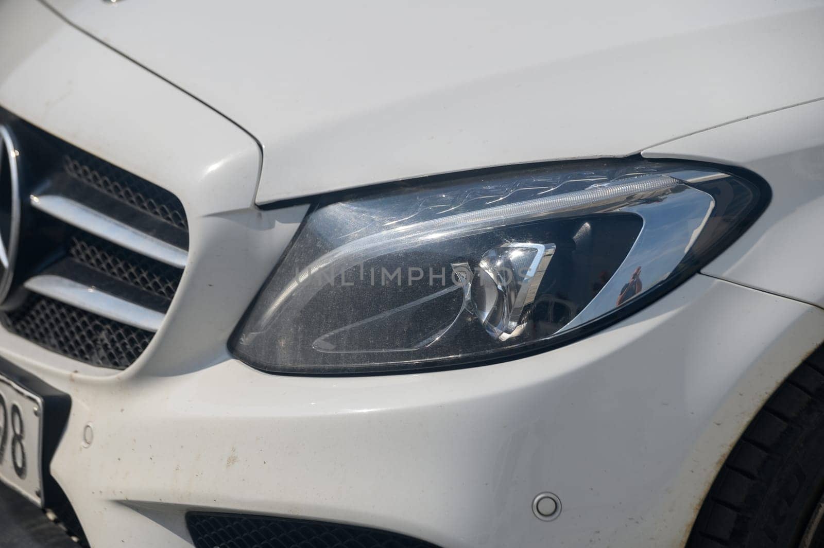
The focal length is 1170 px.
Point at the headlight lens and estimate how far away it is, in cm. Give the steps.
Pixel: (486, 262)
Opposite edges: (239, 328), (766, 196)
Apparent size = √((766 − 239)² + (328 − 196)²) = 543 px
Actual size ≈ 53.6 cm
Distance = focal length × actual size ÷ apparent size = 1170 × 53.6 ÷ 543 = 115.5 cm
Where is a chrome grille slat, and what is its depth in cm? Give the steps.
Pixel: (109, 229)
Opposite edges: (32, 196), (185, 262)
Apparent size = √((185 − 32)² + (262 − 196)²) = 167 px
Actual size ≈ 18.4 cm
Distance = focal length × actual size ÷ apparent size = 1170 × 18.4 ÷ 167 = 128.9 cm
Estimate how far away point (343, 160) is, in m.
1.18
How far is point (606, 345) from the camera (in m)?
1.11
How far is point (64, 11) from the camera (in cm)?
143.3
